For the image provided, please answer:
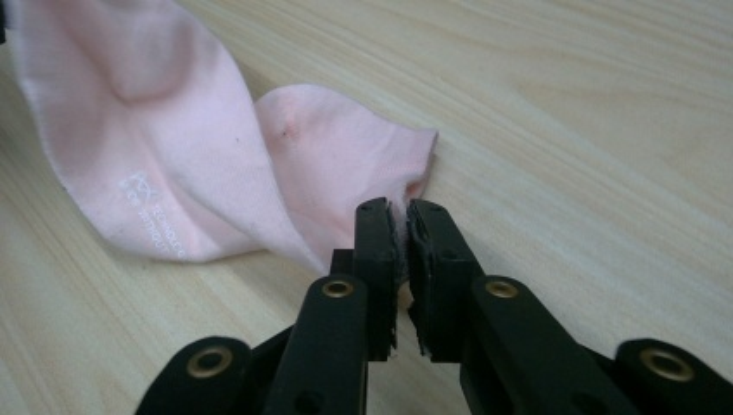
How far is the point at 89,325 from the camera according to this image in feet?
0.426

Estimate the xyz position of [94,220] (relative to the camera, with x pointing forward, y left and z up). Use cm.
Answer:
(11.4, 8.3, -0.4)

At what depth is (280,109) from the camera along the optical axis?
0.434ft

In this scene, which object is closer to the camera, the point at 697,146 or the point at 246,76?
the point at 697,146

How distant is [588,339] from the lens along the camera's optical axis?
0.107m

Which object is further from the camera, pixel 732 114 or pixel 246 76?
pixel 246 76

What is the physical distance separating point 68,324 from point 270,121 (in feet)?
0.331

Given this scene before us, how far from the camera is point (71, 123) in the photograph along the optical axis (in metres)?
0.113

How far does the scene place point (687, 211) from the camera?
4.67 inches

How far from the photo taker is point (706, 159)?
12.5cm

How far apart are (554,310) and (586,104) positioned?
80mm

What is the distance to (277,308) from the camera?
0.405 feet

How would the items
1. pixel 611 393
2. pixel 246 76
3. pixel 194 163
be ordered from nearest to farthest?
pixel 611 393 → pixel 194 163 → pixel 246 76

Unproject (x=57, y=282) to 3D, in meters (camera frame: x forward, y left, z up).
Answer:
(0.139, 0.115, -0.028)

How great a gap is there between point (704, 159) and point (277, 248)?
14.2 centimetres

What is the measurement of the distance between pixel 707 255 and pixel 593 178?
0.038m

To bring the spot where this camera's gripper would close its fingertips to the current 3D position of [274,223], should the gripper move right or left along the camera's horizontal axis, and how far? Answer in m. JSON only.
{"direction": "left", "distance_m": 0.032}

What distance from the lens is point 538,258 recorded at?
11.9 centimetres

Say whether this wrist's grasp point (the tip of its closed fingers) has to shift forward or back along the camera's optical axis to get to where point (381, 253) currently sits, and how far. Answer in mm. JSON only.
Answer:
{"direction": "back", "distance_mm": 38}

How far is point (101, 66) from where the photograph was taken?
135mm

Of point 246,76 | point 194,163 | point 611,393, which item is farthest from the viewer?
point 246,76

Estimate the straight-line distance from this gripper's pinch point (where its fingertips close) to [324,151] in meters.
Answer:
0.037

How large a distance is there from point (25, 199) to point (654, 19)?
0.898ft

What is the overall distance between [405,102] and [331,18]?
0.066m

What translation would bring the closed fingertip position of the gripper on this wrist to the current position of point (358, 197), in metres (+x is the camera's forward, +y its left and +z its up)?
(0.000, 0.011, 0.009)

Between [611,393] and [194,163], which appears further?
[194,163]

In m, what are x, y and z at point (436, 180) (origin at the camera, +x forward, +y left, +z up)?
(0.135, -0.025, 0.009)
